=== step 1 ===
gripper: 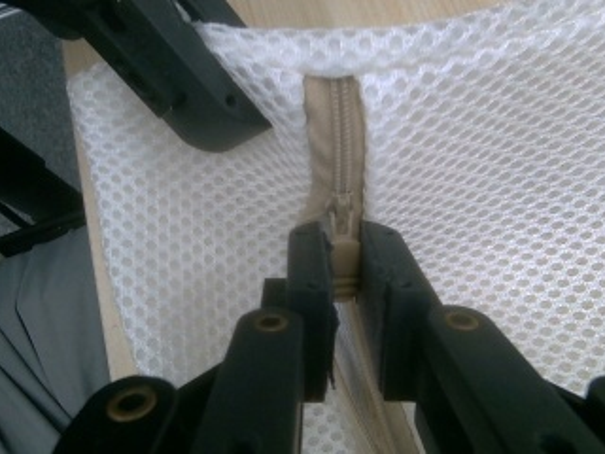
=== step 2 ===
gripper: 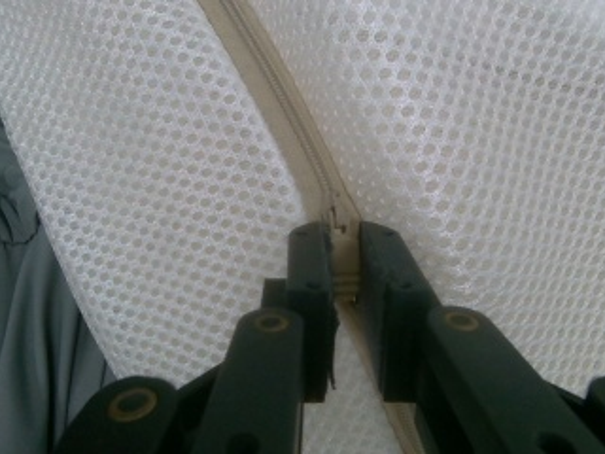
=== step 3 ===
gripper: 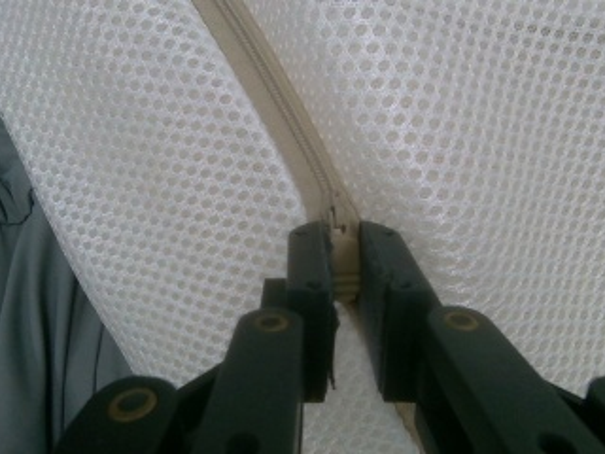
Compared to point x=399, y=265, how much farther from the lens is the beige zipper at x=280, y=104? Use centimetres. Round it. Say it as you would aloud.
Two centimetres.
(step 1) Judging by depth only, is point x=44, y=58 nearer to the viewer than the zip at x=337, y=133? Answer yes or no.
No.
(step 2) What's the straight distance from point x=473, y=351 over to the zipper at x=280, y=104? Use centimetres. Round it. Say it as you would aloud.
Seven centimetres.
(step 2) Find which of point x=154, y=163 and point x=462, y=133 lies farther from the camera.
Point x=462, y=133.
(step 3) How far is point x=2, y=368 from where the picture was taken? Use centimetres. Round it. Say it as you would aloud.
Twenty centimetres.
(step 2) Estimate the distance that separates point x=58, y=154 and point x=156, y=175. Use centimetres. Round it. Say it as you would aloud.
Three centimetres.
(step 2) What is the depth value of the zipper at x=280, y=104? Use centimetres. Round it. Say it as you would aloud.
Ten centimetres.
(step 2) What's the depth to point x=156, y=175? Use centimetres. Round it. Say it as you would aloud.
Ten centimetres.
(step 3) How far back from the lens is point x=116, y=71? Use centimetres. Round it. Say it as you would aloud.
Ten centimetres.
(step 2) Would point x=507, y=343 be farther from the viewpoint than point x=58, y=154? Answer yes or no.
No.
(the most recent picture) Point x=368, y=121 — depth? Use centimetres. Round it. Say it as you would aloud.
Twelve centimetres.
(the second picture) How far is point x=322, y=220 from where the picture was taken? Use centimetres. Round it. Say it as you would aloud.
Ten centimetres.
